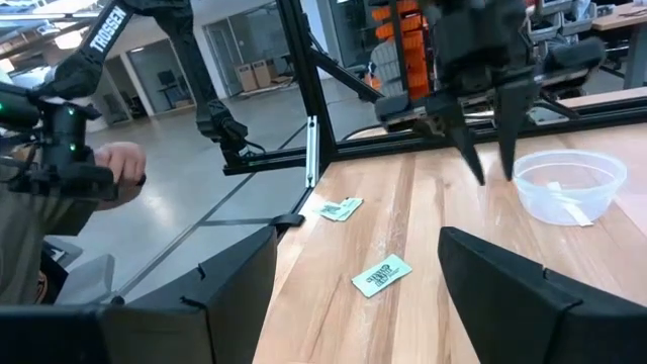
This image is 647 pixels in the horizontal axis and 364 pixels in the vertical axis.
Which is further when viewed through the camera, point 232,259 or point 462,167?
point 462,167

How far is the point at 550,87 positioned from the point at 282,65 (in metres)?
4.899

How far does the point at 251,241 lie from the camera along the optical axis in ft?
0.303

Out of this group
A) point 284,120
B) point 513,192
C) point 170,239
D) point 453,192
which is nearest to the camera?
point 513,192

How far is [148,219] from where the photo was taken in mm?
2690

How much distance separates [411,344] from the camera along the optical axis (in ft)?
0.915

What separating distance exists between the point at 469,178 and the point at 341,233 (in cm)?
21.6

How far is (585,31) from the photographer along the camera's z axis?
5.642 ft

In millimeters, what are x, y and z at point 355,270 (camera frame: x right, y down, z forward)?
(35, 100, 379)

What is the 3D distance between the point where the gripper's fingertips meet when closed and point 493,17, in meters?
0.215

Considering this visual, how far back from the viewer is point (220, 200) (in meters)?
2.666

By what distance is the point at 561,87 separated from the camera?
29.2 cm

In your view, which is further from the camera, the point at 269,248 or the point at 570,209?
the point at 570,209

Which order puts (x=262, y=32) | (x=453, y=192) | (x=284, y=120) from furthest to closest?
1. (x=262, y=32)
2. (x=284, y=120)
3. (x=453, y=192)

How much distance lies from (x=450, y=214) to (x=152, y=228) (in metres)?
2.623

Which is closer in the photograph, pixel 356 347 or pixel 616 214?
pixel 356 347

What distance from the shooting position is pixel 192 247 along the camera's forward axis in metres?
2.120

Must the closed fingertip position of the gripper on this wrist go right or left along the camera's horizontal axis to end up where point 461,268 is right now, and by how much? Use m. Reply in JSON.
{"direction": "right", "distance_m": 0.028}

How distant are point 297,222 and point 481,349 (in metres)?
0.425

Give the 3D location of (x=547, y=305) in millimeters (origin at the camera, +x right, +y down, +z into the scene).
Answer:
(42, 23, 61)

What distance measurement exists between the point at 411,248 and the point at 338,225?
121 millimetres

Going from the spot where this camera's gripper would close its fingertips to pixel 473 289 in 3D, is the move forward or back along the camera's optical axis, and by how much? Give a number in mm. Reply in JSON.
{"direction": "back", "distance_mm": 24}

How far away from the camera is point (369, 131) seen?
78.0 centimetres

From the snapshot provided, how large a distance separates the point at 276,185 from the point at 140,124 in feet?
11.470

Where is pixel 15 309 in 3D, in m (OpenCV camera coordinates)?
(-0.034, 0.014, 0.036)

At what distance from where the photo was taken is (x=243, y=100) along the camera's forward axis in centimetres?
541.6

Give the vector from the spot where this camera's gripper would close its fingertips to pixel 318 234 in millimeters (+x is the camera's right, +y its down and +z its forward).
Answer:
(-19, 53, 359)
